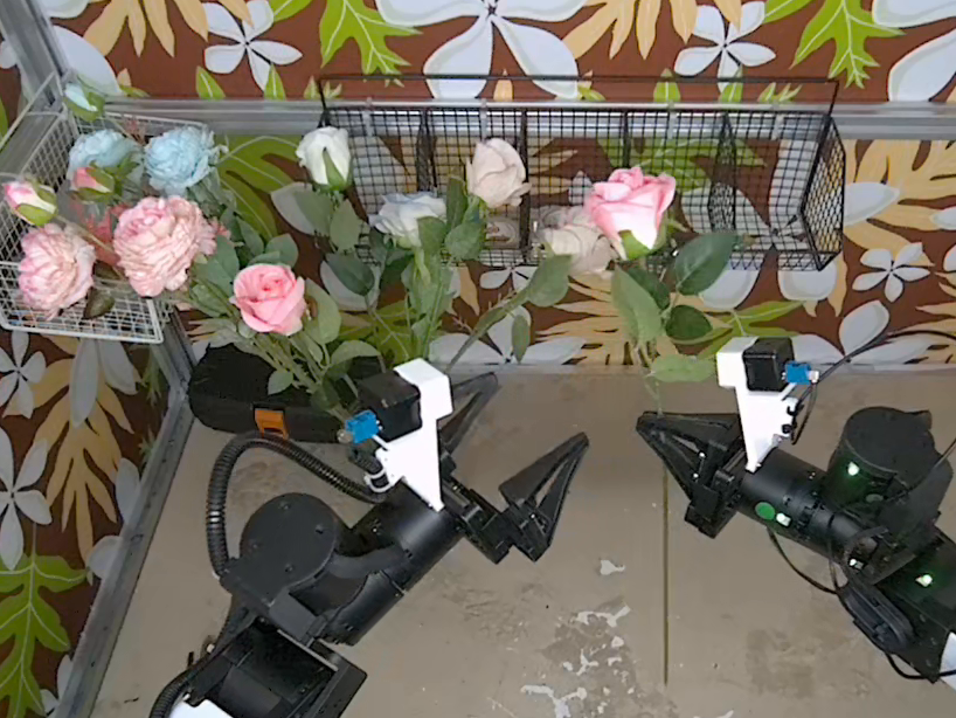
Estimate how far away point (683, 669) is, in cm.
94.7
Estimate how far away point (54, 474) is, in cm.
95.2
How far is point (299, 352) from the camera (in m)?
0.73
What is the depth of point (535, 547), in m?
0.56
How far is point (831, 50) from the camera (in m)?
0.91
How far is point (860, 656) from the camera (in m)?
0.96
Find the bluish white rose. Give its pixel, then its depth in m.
(399, 214), 0.816 m
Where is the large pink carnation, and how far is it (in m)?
(159, 241), 0.624 m
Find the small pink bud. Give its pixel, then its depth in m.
(30, 201), 0.584 m
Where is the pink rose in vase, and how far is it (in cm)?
(274, 299), 64.7 cm
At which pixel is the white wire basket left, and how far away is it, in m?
(82, 225), 0.634 m
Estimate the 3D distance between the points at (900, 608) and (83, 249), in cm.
62.7
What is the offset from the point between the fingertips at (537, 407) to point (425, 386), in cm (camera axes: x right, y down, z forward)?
-6.5, -0.7, -9.4
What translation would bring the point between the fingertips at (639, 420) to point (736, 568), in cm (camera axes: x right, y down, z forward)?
7.1, 11.6, -3.3
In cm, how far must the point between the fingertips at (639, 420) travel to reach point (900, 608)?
24.3
